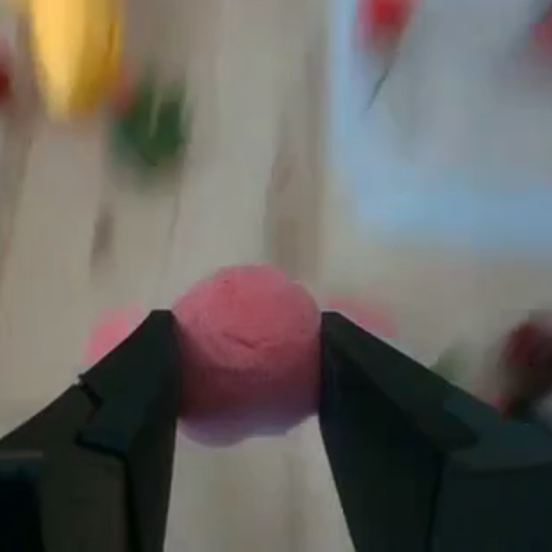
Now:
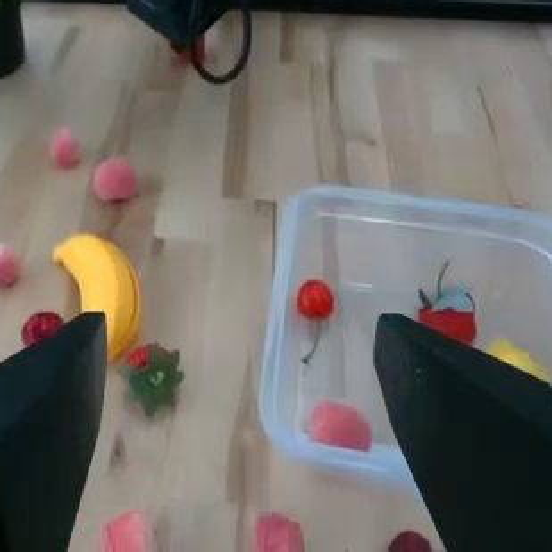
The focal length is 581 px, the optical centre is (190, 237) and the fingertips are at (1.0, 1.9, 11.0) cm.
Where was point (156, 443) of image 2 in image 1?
[158, 223]
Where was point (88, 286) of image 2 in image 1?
[44, 12]
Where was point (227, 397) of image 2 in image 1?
[257, 150]
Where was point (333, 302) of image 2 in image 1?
[414, 1]
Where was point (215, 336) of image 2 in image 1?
[234, 63]
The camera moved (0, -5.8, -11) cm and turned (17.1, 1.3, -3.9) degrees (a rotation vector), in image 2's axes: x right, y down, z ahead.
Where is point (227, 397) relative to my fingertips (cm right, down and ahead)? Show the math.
Match in image 1: (257, 150)
Lens distortion: small
Without the rotation = (257, 150) rotated by (-17.1, -1.3, 3.9) degrees = (243, 329)
Shift in y = 329 - 397 = -68 px
Pixels from centre = 329 - 237 = 92 px
Depth = (focal length · move down - pixels from centre · move ahead) / shift = (581 · (-5.8) - 92 · (-11)) / (-68) = (-3369.8 - (-1012)) / (-68) = -2357.8 / (-68) = 34.7 cm
Right of the camera = (x - centre x) · depth / focal length = (227 - 190) · 34.7 / 581 = 2.2 cm
Down from the camera = (y - centre y) · depth / focal length = (397 - 237) · 34.7 / 581 = 9.6 cm
Offset = (right, down, depth) - fingertips = (2.2, 9.6, 34.7) - (1.0, 1.9, 11.0) = (1.2, 7.7, 23.7) cm
Between the fingers? no
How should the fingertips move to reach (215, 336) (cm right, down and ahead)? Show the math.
Match in image 1: (234, 63)
Lens distortion: small
Without the rotation = (234, 63) rotated by (-17.1, -1.3, 3.9) degrees = (225, 244)
Shift in y = 244 - 336 = -92 px
Pixels from centre = 244 - 237 = 7 px
Depth = (focal length · move down - pixels from centre · move ahead) / shift = (581 · (-5.8) - 7 · (-11)) / (-92) = (-3369.8 - (-77)) / (-92) = -3292.8 / (-92) = 35.8 cm
Right of the camera = (x - centre x) · depth / focal length = (215 - 190) · 35.8 / 581 = 1.5 cm
Down from the camera = (y - centre y) · depth / focal length = (336 - 237) · 35.8 / 581 = 6.1 cm
Offset = (right, down, depth) - fingertips = (1.5, 6.1, 35.8) - (1.0, 1.9, 11.0) = (0.5, 4.2, 24.8) cm
Between the fingers? no
